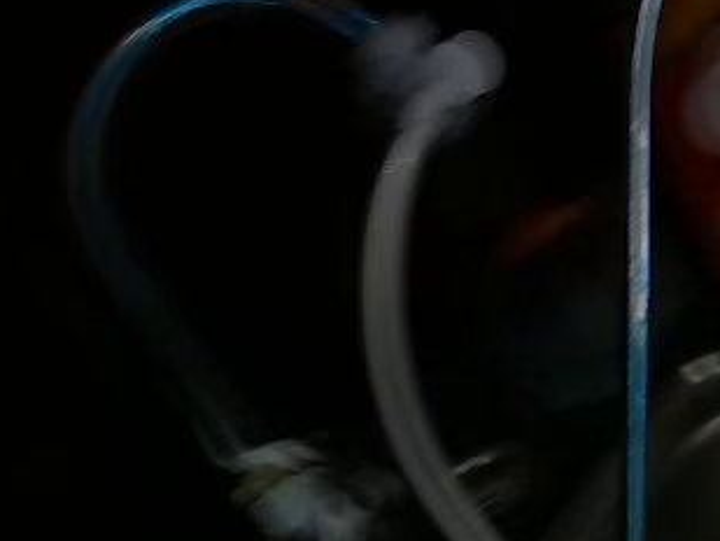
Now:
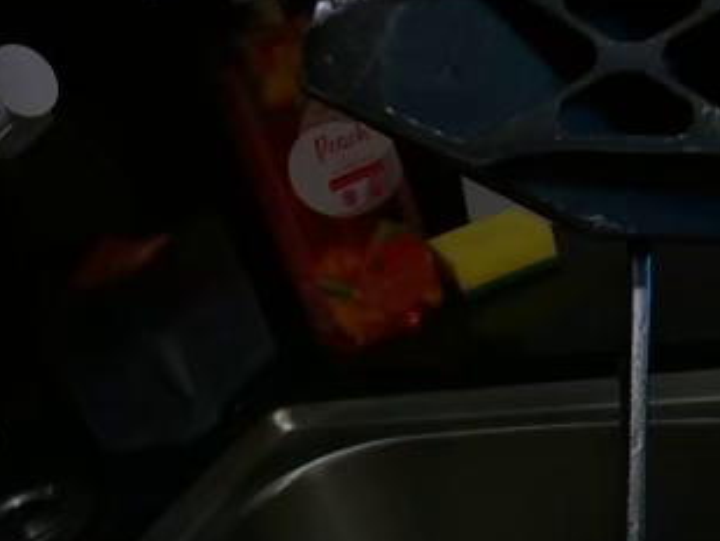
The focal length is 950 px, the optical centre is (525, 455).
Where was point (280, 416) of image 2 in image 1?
[694, 365]
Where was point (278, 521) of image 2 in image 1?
[704, 470]
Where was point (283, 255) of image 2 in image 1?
[684, 205]
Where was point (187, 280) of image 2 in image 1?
[597, 243]
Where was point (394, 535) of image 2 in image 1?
out of view
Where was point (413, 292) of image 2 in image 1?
out of view
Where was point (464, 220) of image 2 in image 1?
out of view
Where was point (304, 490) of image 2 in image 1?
out of view
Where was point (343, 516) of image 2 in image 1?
out of view
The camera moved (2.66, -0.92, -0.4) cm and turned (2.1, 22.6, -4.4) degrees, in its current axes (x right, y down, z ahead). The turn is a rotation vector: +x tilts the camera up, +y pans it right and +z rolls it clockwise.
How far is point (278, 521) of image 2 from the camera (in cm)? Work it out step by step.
Same point in image 1: (704, 470)
Lens distortion: small
Corrected for the turn = (704, 470) rotated by (-2.1, -22.6, 4.4) degrees = (322, 505)
Disparity in x = 322 − 278 = 44 px
Pixels from centre = 322 − 525 = -203 px
Depth = (focal length × move right − pixels from centre × move ahead) ÷ disparity = (950 × 2.66 − (-203) × (-0.4)) ÷ 44 = (2527 − 81.2) ÷ 44 = 2445.8 ÷ 44 = 55.6 cm
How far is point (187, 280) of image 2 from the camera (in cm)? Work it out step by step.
Same point in image 1: (597, 243)
Lens distortion: small
Corrected for the turn = (597, 243) rotated by (-2.1, -22.6, 4.4) degrees = (229, 262)
Disparity in x = 229 − 187 = 42 px
Pixels from centre = 229 − 525 = -296 px
Depth = (focal length × move right − pixels from centre × move ahead) ÷ disparity = (950 × 2.66 − (-296) × (-0.4)) ÷ 42 = (2527 − 118.4) ÷ 42 = 2408.6 ÷ 42 = 57.3 cm
